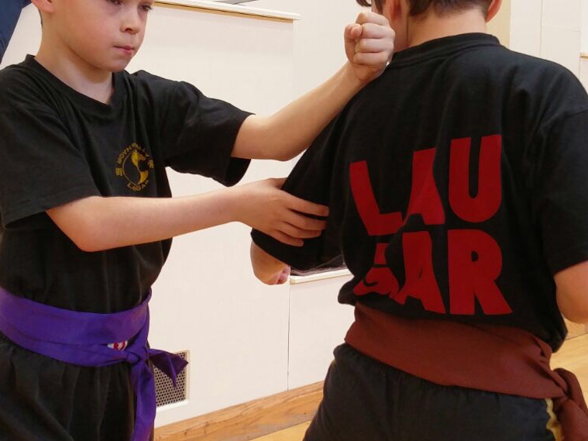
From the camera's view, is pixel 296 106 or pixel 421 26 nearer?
pixel 421 26

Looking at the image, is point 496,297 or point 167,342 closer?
point 496,297

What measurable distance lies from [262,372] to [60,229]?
5.39 ft

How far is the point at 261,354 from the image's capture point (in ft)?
8.93

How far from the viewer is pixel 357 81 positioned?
1080mm

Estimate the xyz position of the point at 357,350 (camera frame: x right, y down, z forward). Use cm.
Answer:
(7, 15, 106)

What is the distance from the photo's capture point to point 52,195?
3.59ft

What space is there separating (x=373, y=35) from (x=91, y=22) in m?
0.35

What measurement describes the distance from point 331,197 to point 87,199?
0.95 ft

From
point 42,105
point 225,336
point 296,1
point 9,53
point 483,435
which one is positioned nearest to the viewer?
point 483,435

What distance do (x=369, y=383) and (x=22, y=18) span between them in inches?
57.5

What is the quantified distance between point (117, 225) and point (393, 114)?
36 cm

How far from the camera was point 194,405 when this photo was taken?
101 inches

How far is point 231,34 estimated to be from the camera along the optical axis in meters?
2.50

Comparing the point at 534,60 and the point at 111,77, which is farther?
the point at 111,77

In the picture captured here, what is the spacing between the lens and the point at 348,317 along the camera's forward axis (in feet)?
9.71

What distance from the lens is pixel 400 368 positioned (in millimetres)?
983

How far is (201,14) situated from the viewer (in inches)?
95.3

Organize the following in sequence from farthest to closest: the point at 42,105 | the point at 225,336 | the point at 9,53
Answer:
the point at 225,336 → the point at 9,53 → the point at 42,105

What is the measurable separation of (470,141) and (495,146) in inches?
1.1

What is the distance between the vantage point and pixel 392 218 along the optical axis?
3.24 ft

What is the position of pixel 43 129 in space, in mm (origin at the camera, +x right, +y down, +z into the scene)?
(-296, -108, 1123)

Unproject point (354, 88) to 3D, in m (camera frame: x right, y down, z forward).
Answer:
(0.07, -0.16, 1.10)
